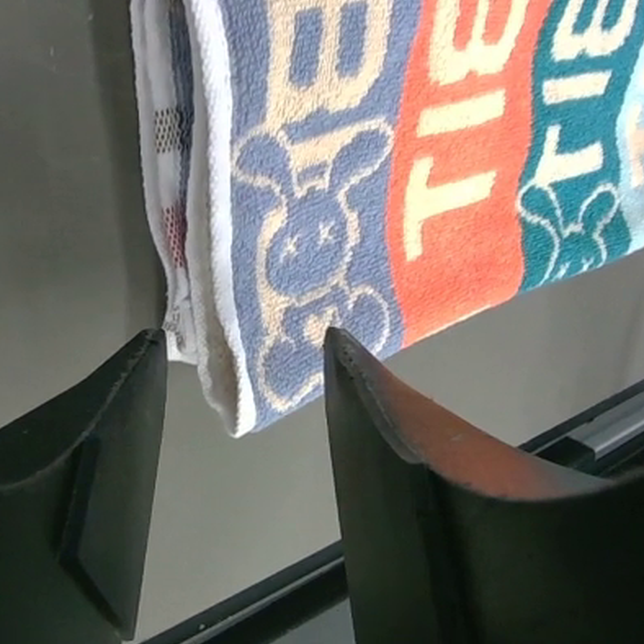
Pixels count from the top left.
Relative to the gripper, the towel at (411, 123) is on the right.
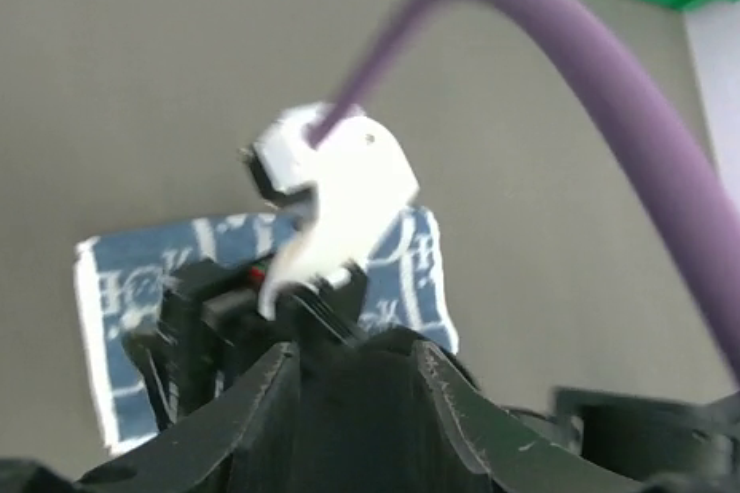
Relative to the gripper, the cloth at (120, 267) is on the left.
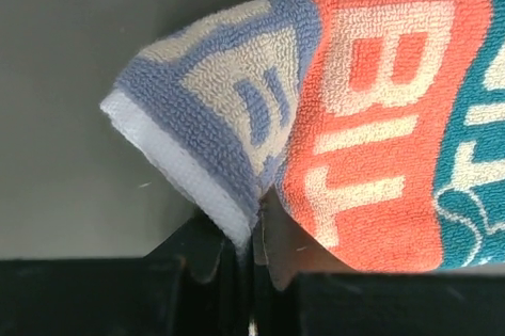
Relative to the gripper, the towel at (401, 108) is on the right.
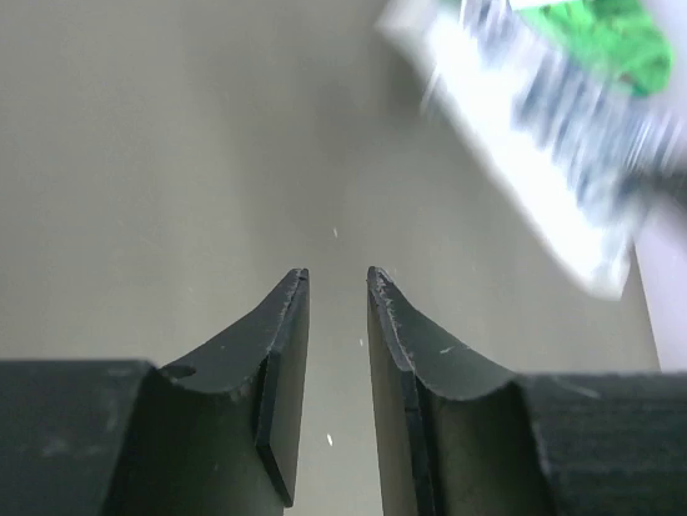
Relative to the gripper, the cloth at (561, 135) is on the right.
